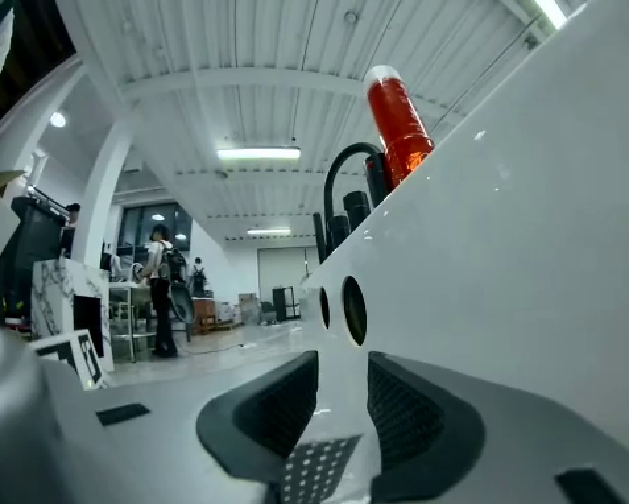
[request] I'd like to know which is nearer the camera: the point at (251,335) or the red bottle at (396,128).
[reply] the red bottle at (396,128)
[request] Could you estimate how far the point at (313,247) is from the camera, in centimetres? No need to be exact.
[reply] approximately 584 cm
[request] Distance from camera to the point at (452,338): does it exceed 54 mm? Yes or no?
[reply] yes
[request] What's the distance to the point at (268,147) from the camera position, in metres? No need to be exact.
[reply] approximately 2.50 m
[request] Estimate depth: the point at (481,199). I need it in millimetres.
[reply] approximately 81 mm
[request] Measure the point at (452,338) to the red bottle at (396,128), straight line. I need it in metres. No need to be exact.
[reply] approximately 0.21 m
